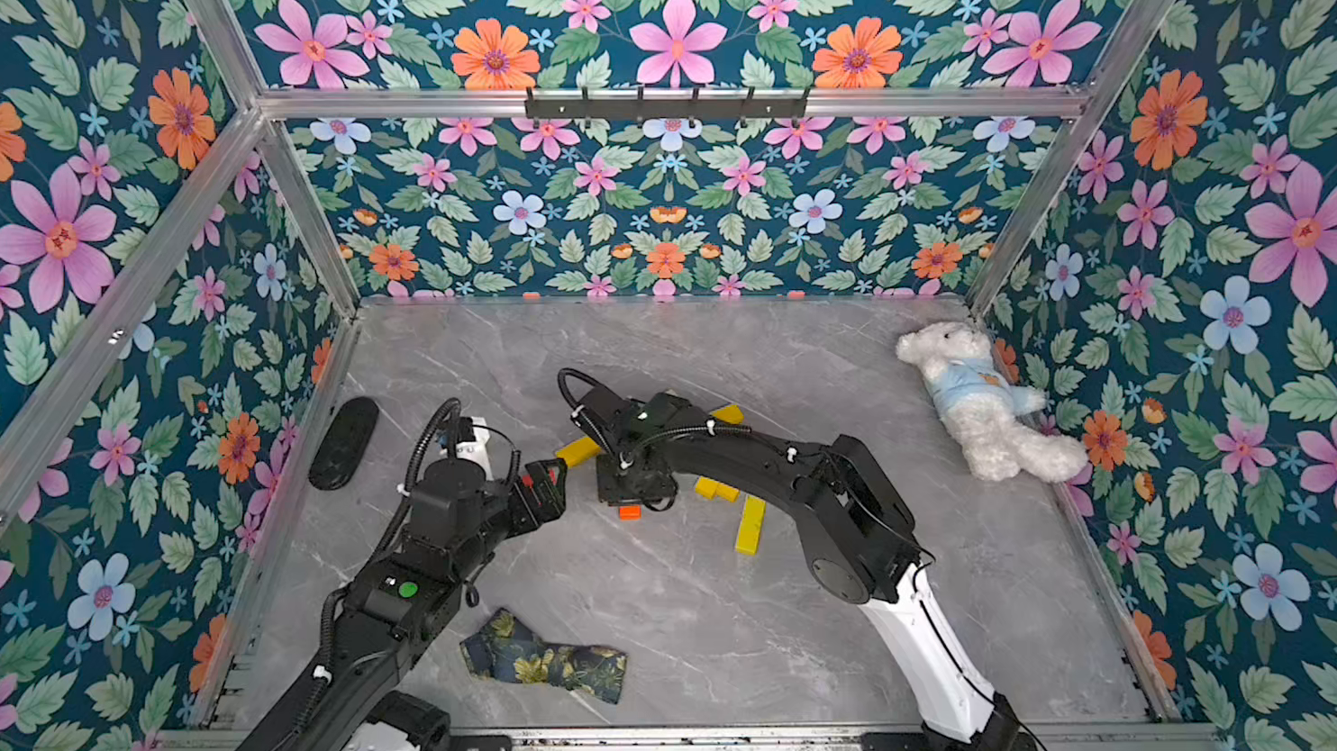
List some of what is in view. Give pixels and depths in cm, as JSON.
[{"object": "dark floral cloth", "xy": [504, 647], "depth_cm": 80.7}, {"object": "white teddy bear blue shirt", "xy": [982, 410], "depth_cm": 96.4}, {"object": "black oval pad", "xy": [350, 423], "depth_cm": 101.9}]
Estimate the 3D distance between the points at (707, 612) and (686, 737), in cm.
14.9
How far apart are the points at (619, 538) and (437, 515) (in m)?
0.401
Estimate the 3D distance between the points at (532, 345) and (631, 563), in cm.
43.6
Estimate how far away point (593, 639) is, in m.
0.850
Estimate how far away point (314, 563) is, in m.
0.918
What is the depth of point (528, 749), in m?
0.769
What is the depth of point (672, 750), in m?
0.771
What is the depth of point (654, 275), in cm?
122.4
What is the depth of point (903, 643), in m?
0.607
